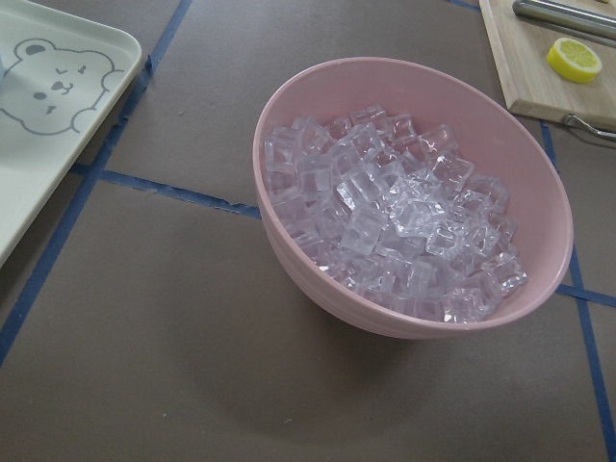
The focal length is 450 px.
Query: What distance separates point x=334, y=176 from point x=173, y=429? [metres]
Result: ~0.182 m
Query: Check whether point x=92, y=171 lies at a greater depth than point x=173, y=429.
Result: yes
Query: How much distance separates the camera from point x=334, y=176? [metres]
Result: ~0.297 m
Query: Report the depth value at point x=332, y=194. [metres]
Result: ~0.290 m
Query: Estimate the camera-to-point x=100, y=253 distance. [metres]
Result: ~0.300 m
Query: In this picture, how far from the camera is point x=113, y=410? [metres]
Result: ~0.254 m
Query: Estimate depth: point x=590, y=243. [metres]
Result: ~0.401 m
